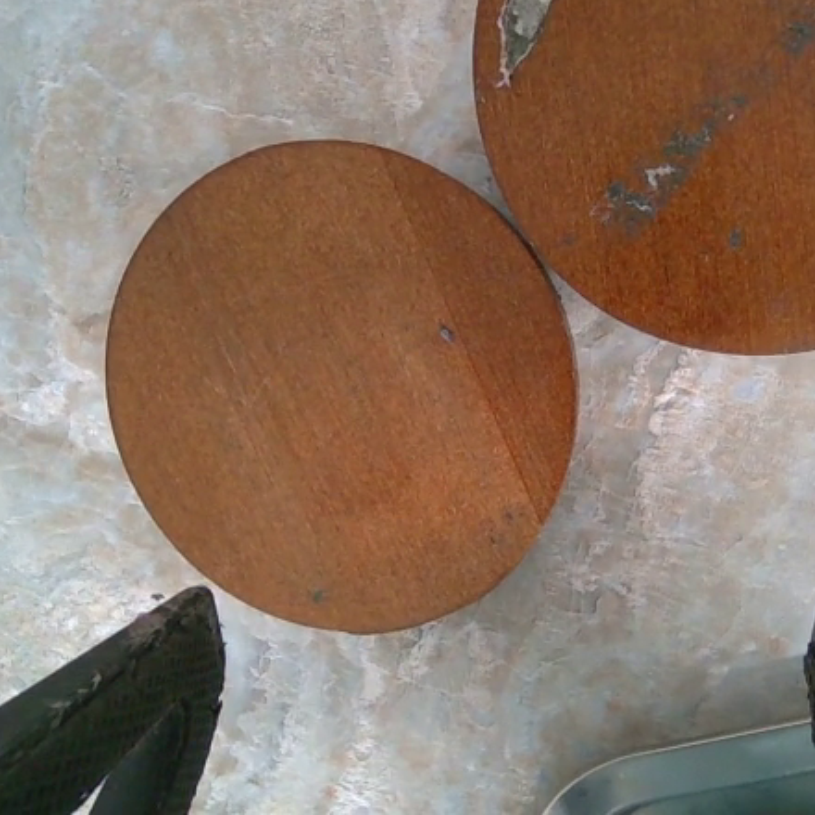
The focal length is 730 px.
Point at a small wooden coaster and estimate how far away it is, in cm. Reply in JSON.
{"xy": [341, 380], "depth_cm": 15.8}
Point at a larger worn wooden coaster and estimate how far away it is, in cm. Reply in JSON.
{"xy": [786, 112], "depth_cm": 13.2}
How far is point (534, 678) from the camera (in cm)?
17.3
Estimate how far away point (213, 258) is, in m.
0.158
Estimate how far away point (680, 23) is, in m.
0.131
